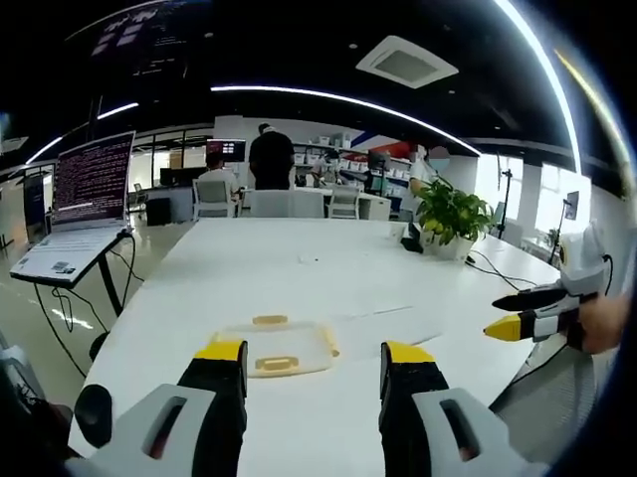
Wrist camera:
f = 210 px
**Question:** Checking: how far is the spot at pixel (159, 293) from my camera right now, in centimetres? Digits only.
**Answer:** 38.7

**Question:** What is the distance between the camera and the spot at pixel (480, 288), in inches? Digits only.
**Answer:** 20.8

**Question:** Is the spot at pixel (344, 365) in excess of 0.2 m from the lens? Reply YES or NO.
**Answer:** YES.

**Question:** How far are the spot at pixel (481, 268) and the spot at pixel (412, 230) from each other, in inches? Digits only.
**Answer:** 15.7

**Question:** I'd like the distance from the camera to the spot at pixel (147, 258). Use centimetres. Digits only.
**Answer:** 227.5

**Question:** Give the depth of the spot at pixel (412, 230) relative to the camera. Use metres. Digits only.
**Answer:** 0.970

